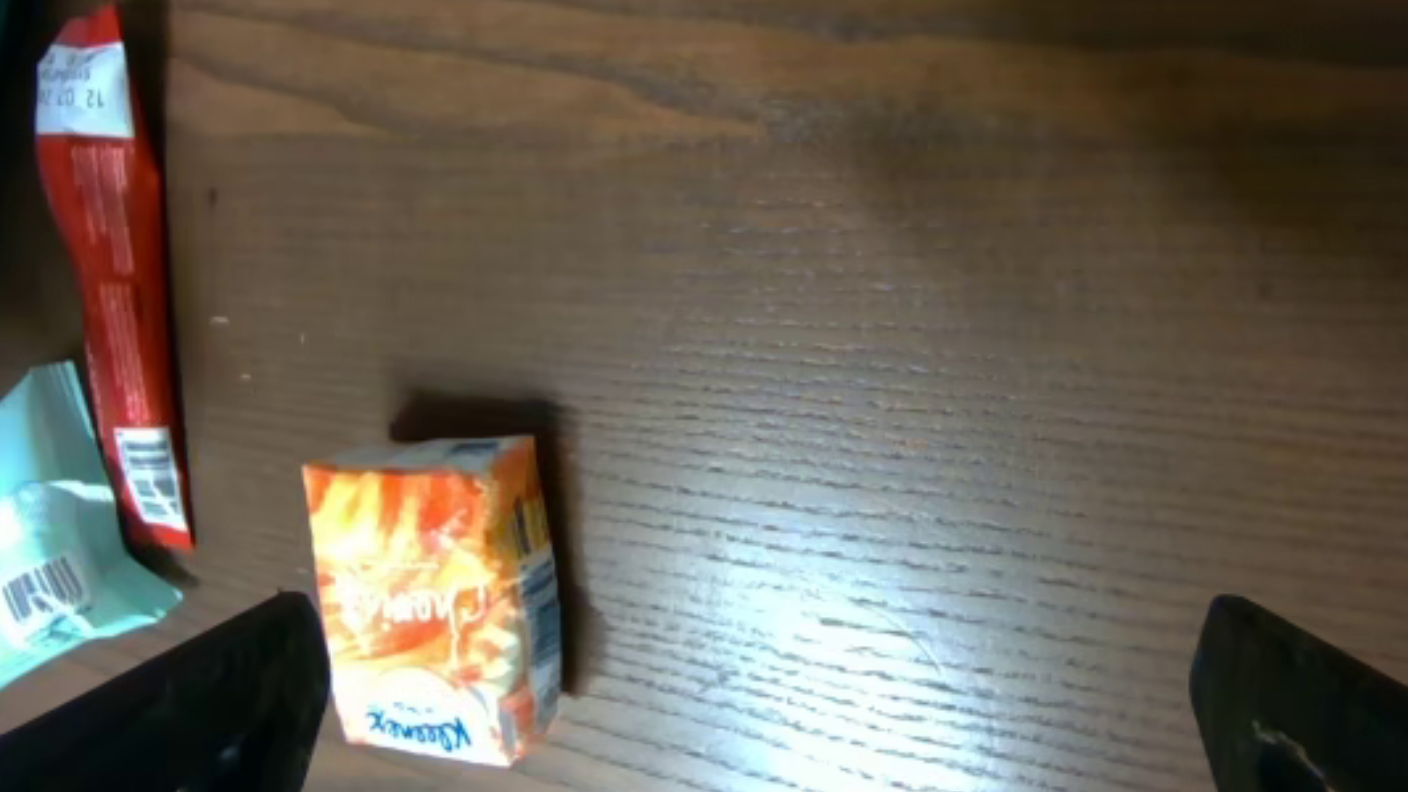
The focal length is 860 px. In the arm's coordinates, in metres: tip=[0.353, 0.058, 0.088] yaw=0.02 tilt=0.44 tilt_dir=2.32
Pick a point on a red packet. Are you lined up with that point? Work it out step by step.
Red packet: at (91, 138)
Where the gripper would land: (888, 474)
Error right in the image ≈ -0.213 m
Error up in the image ≈ 0.080 m
Image right, in the arm's axes = (cos(yaw), sin(yaw)) = (cos(0.02), sin(0.02)) = (1.000, 0.020)
Image up, in the arm's axes = (-sin(yaw), cos(yaw)) = (-0.020, 1.000)
Move = error right · image right + error up · image up = -0.213 · (1.000, 0.020) + 0.080 · (-0.020, 1.000) = (-0.215, 0.076) m
Target = tip + move = (0.353, 0.058) + (-0.215, 0.076) = (0.138, 0.134) m
Distance to move = √((-0.215)² + 0.076²) = 0.228 m
Lined up (within 0.02 m)? 0.228 ≥ 0.02, so no
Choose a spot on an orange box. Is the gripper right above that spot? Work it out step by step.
Orange box: at (431, 547)
Where the gripper would land: (888, 474)
Error right in the image ≈ -0.098 m
Error up in the image ≈ -0.018 m
Image right, in the arm's axes = (cos(yaw), sin(yaw)) = (cos(0.02), sin(0.02)) = (1.000, 0.020)
Image up, in the arm's axes = (-sin(yaw), cos(yaw)) = (-0.020, 1.000)
Move = error right · image right + error up · image up = -0.098 · (1.000, 0.020) + (-0.018) · (-0.020, 1.000) = (-0.098, -0.020) m
Target = tip + move = (0.353, 0.058) + (-0.098, -0.020) = (0.255, 0.038) m
Distance to move = √((-0.098)² + (-0.020)²) = 0.100 m
Lined up (within 0.02 m)? 0.100 ≥ 0.02, so no
